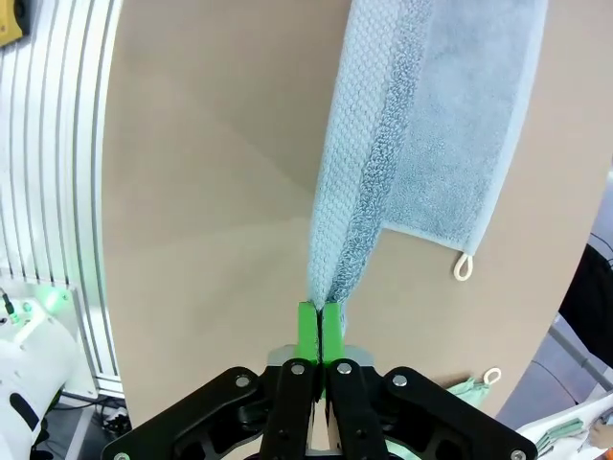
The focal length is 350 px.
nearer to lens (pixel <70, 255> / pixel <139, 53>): pixel <139, 53>
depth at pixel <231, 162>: 28 cm
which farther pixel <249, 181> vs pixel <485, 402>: pixel <485, 402>
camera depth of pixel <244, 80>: 26 cm
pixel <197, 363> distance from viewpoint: 35 cm
